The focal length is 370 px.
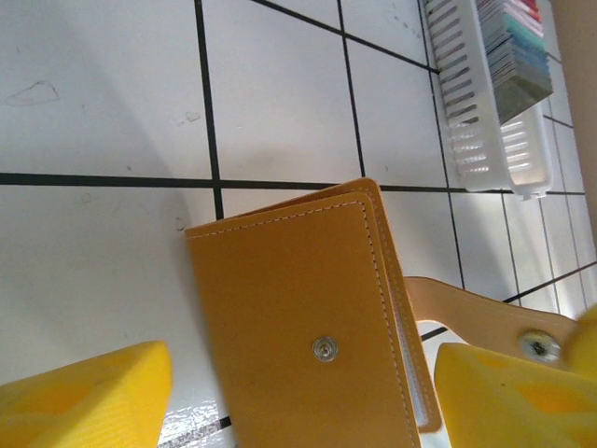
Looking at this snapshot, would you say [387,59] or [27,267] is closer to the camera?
[27,267]

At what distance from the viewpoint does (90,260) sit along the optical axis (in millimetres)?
128

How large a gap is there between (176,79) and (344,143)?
102 mm

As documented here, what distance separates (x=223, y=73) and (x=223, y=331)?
0.117 m

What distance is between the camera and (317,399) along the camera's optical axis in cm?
13.6

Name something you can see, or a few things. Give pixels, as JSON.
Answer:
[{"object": "clear plastic tray", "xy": [471, 122]}]

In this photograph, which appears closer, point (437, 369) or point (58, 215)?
point (437, 369)

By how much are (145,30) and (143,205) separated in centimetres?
7.4

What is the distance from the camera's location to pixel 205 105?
0.165m

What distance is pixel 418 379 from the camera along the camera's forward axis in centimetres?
13.4

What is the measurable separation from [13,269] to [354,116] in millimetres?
188

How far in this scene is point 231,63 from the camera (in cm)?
17.7

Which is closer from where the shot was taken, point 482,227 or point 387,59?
point 387,59

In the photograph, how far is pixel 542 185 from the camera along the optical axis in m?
0.306

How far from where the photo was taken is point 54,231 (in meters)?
0.123

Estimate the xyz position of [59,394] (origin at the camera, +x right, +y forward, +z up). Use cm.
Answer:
(-4.7, 7.2, -3.3)

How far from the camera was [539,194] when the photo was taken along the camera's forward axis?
0.993ft

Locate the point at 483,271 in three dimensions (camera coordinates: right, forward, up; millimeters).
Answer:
(156, 306, -37)
